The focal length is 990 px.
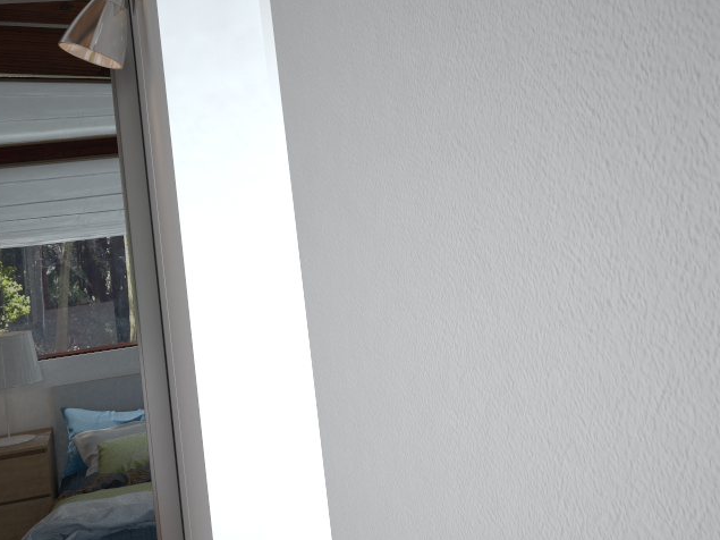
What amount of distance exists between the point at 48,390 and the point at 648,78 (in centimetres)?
619

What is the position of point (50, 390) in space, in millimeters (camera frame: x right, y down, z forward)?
(-1831, 702, 6045)

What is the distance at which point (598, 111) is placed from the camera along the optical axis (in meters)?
0.23

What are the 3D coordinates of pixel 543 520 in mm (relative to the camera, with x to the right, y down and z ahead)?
(53, 71, 295)

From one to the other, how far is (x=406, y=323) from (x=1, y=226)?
6.06 meters

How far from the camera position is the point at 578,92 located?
0.24 meters

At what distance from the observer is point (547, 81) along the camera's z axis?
25cm

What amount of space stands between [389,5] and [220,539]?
126 cm

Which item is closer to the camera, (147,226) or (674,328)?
(674,328)

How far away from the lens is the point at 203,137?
149 centimetres

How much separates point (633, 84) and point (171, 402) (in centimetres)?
210

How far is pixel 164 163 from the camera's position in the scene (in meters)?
1.67

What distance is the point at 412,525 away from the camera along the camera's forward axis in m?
0.43

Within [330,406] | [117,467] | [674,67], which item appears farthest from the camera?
[117,467]

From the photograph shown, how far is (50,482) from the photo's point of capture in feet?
17.9

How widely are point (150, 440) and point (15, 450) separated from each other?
136 inches

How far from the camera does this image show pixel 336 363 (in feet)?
1.78

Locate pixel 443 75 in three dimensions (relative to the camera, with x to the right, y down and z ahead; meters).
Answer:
(0.03, -0.06, 0.32)

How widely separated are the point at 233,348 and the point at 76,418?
463cm

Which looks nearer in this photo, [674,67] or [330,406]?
[674,67]

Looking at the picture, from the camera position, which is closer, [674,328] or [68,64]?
[674,328]

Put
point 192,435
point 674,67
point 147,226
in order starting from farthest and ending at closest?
1. point 147,226
2. point 192,435
3. point 674,67

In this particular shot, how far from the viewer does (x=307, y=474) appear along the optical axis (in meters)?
1.54
